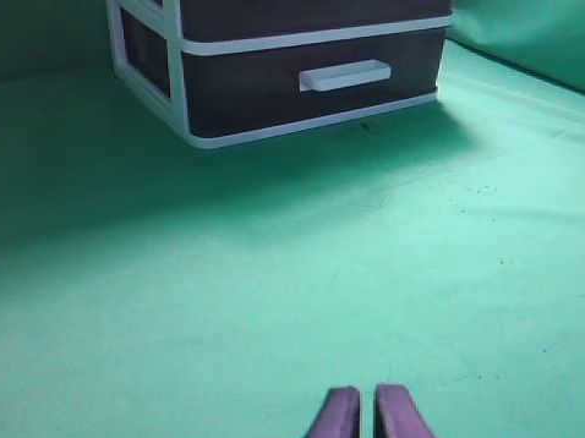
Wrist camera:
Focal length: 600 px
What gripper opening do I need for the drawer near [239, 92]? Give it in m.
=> It's about 0.079 metres across.
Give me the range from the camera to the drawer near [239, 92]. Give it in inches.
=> It's 23.6 inches away.
